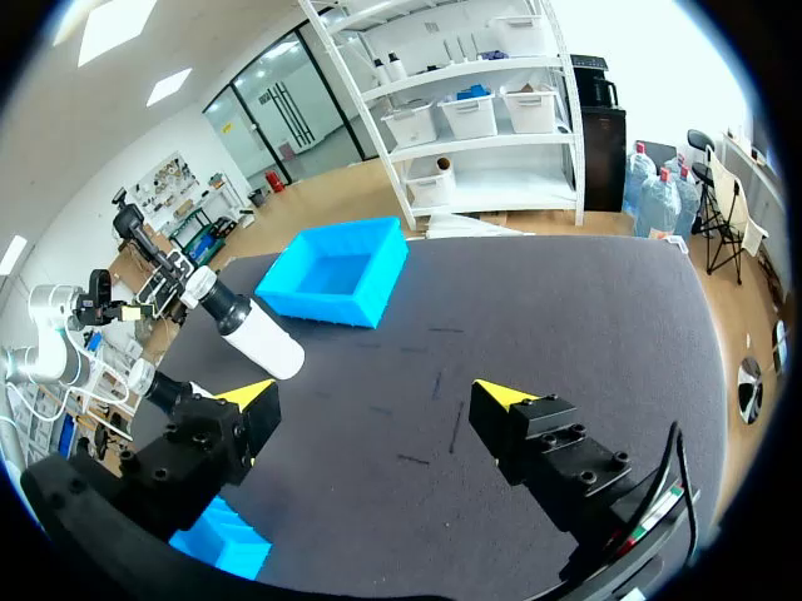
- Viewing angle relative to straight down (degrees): 44
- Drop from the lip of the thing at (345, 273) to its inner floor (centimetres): 7
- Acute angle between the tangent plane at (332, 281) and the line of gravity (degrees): 90
